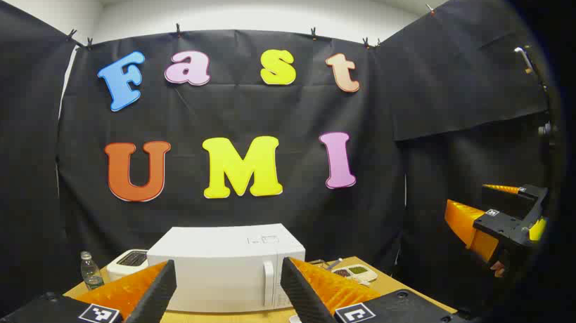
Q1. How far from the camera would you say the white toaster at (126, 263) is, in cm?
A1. 43.8

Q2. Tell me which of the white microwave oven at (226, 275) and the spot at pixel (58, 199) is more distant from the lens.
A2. spot at pixel (58, 199)

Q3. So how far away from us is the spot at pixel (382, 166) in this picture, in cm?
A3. 105.9

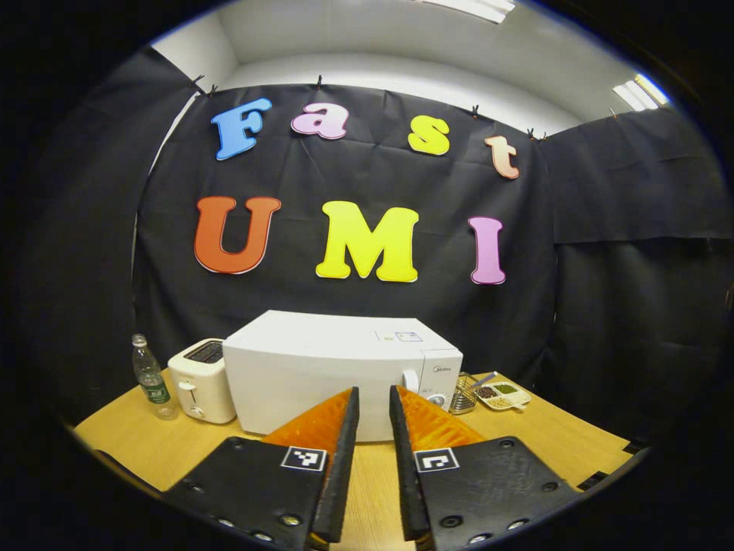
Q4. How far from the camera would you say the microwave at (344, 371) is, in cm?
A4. 32.2

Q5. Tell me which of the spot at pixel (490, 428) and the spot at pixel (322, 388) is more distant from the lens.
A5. spot at pixel (490, 428)

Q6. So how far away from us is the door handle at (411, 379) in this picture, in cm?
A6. 32.3

